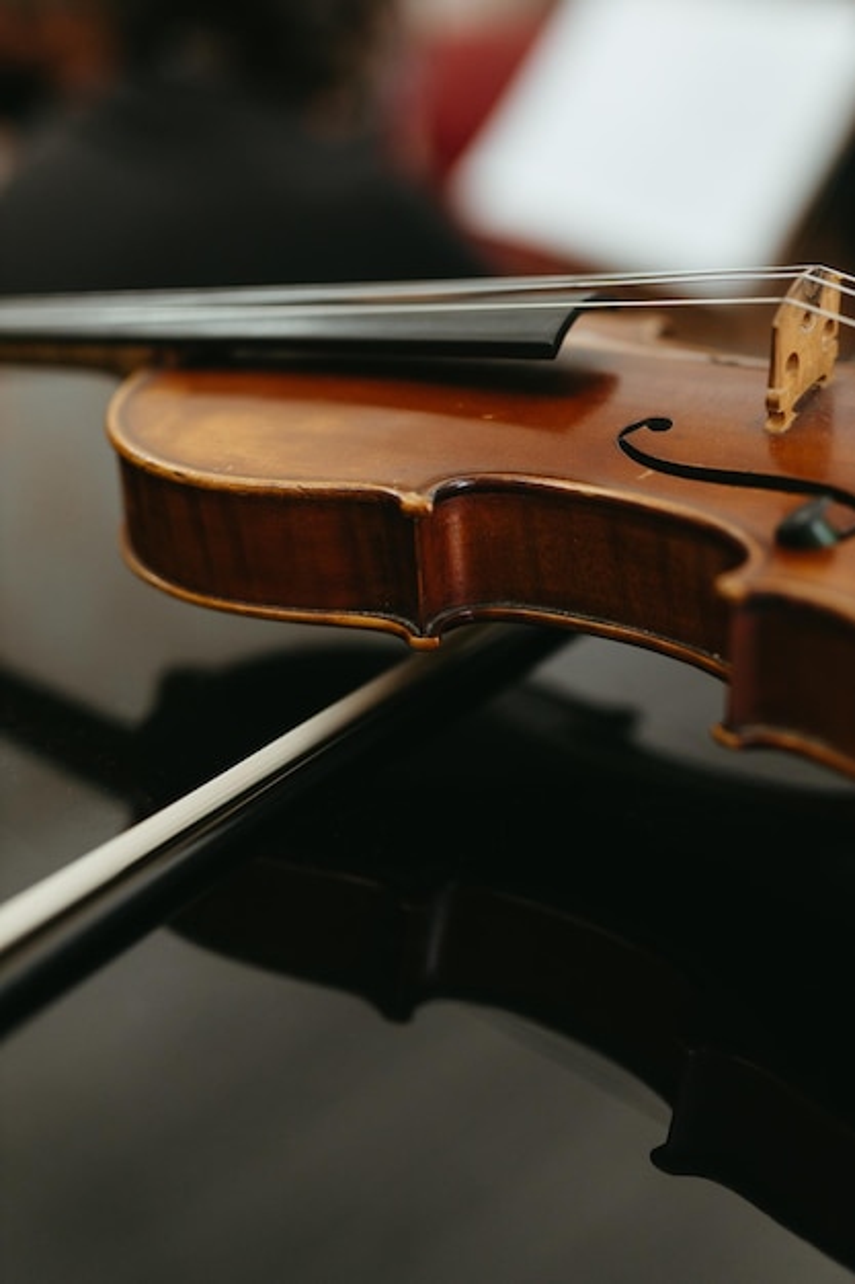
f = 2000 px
1. distance from camera to the violin bridge at (802, 343)?
(a) 0.152 meters
(b) 0.092 meters
(c) 0.415 meters
(d) 0.251 meters
c
